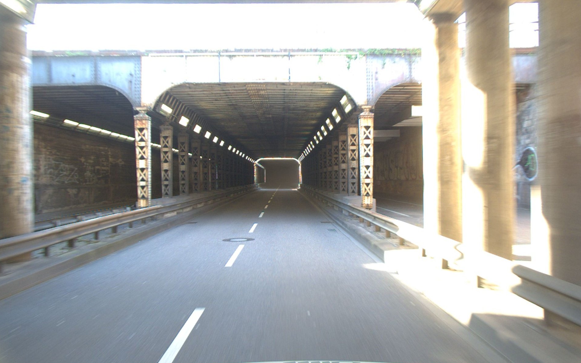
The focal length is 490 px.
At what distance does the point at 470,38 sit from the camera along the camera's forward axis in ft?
22.7

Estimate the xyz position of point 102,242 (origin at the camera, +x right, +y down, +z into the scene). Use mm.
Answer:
(-4387, 1354, 11564)

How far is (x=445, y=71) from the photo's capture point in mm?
8634

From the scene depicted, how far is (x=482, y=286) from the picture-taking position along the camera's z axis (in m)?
6.20

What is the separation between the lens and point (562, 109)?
15.5ft

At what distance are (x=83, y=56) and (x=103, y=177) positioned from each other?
549 inches

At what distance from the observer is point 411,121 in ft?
75.6

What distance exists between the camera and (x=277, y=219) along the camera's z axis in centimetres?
1989

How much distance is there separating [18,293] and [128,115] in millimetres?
18490

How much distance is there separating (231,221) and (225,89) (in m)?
4.99

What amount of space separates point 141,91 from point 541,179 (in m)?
14.3

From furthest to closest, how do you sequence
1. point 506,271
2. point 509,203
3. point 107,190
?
point 107,190 → point 509,203 → point 506,271

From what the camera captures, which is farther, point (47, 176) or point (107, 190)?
point (107, 190)

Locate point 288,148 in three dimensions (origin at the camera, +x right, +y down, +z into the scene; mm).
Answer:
(-237, -3497, 54209)

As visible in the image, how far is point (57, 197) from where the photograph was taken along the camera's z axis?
23.6 m

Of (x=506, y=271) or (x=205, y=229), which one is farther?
(x=205, y=229)

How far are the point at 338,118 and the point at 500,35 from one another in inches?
619

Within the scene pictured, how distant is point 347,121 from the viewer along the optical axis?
21501 mm

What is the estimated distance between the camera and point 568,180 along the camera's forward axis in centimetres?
472

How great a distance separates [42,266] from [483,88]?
25.1 feet

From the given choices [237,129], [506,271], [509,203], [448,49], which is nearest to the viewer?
[506,271]

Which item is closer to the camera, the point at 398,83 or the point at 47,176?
the point at 398,83

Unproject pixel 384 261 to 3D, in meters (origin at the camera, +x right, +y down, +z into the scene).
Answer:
(1.86, 1.50, 9.70)
